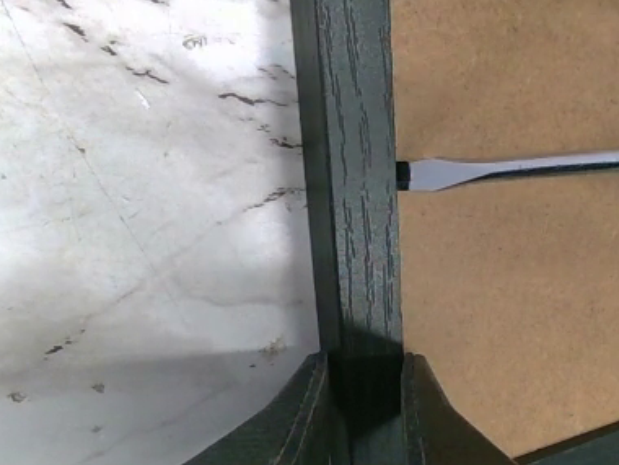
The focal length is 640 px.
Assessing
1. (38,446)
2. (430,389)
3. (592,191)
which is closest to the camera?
(430,389)

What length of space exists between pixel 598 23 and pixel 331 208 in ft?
0.26

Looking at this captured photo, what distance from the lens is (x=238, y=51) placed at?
0.13m

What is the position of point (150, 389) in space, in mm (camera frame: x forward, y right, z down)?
(140, -34, 34)

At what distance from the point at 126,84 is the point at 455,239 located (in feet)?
0.25

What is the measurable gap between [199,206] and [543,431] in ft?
0.37

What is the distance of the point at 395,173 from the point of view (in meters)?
0.13

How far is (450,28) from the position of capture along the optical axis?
5.27 inches

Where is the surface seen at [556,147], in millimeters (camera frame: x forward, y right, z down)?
(149, 59, -21)

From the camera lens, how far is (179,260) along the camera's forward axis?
0.14 meters

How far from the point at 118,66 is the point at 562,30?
0.10 metres

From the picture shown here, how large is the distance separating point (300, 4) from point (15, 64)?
51 mm

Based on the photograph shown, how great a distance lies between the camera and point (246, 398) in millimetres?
148

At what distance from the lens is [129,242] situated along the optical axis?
0.434 feet

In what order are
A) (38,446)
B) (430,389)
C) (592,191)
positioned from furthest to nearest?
(592,191), (38,446), (430,389)

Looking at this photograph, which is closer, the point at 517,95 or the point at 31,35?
the point at 31,35

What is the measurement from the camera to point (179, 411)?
0.14 meters

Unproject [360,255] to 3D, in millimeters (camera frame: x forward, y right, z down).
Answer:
(133, 11, 5)

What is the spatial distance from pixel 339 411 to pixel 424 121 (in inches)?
2.56

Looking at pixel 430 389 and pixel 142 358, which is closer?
pixel 430 389

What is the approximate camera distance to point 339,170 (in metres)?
0.13

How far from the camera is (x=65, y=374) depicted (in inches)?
5.27

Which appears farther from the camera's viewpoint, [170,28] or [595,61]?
[595,61]
